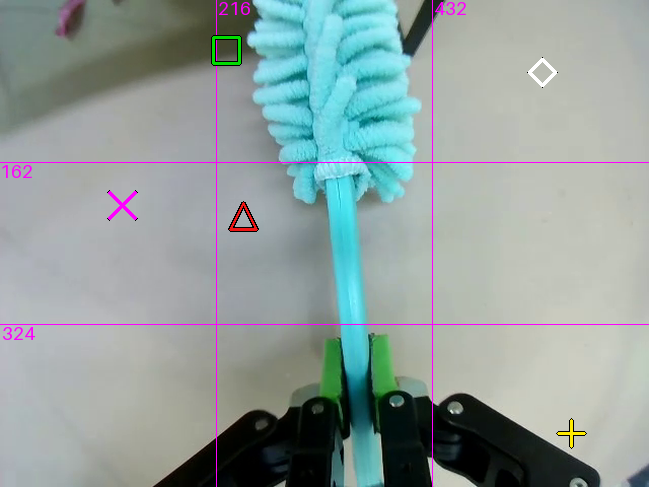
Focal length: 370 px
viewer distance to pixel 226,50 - 20cm
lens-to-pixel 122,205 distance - 20cm
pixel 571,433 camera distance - 23cm
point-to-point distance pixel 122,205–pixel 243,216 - 8cm
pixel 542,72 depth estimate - 22cm
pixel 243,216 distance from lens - 21cm
